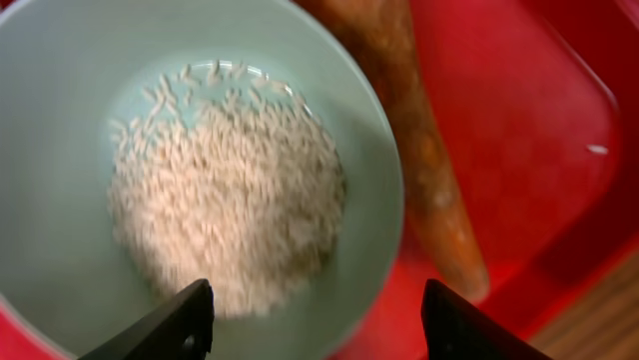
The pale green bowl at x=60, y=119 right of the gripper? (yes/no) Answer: No
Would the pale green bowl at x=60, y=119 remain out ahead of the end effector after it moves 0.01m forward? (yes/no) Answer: Yes
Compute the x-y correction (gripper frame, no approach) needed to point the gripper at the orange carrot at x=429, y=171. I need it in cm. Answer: Right 4cm, then up 3cm
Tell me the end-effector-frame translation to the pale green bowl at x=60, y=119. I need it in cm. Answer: Left 8cm, then up 5cm, then forward 3cm
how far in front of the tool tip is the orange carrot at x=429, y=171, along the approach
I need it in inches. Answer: Around 1in
